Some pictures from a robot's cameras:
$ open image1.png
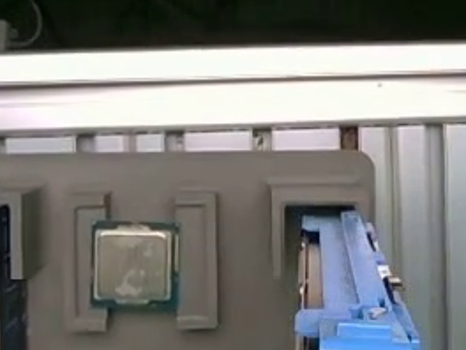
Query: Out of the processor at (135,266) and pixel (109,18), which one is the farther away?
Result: pixel (109,18)
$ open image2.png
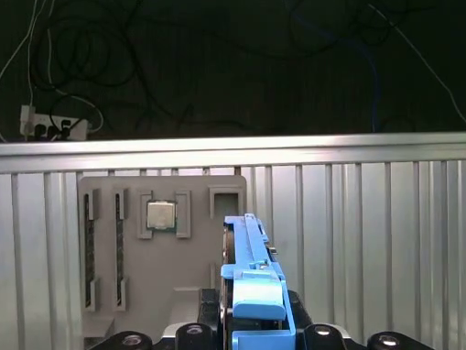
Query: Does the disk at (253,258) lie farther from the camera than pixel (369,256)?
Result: no
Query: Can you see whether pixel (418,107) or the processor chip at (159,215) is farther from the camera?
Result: pixel (418,107)
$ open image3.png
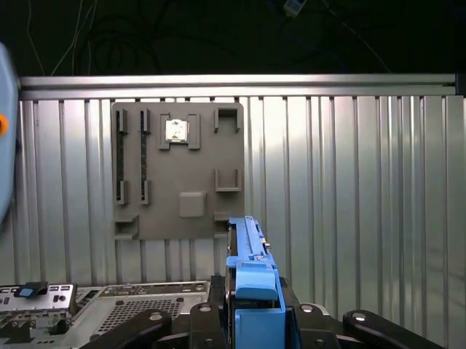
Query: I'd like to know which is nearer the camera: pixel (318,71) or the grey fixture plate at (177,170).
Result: the grey fixture plate at (177,170)
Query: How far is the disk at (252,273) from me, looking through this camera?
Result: 0.120 m
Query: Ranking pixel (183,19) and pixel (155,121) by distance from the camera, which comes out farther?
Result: pixel (183,19)
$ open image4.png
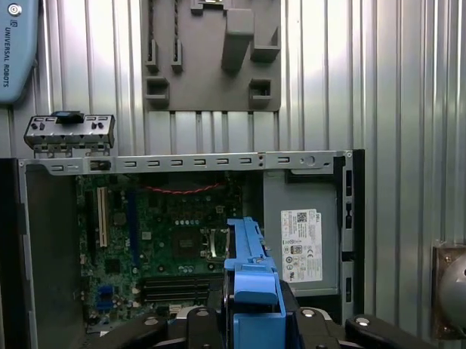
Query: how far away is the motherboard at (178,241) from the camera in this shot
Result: 0.442 m
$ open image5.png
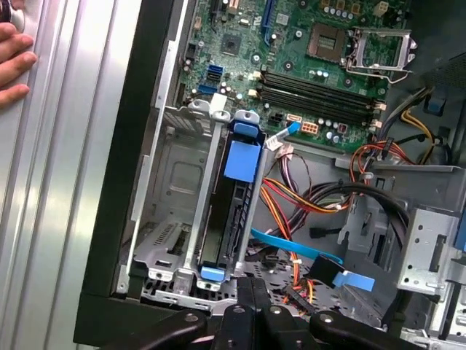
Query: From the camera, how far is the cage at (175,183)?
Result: 0.355 m
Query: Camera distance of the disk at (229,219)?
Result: 0.209 m
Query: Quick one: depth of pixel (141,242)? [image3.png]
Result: 0.466 m
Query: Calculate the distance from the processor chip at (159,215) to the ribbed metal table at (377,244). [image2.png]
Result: 0.290 m
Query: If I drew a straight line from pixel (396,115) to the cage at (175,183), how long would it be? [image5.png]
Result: 0.276 m
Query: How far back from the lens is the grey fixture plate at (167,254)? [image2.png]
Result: 0.456 m
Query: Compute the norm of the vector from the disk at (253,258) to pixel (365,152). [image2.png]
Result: 0.368 m
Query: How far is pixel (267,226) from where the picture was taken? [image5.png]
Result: 0.361 m
